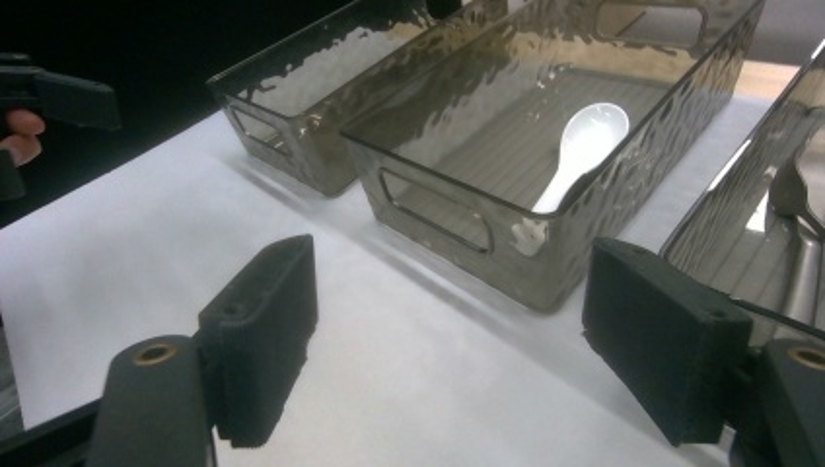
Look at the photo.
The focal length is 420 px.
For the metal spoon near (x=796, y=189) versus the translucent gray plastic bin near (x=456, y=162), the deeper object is the translucent gray plastic bin.
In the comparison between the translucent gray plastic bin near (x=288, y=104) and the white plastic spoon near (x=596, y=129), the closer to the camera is the white plastic spoon.
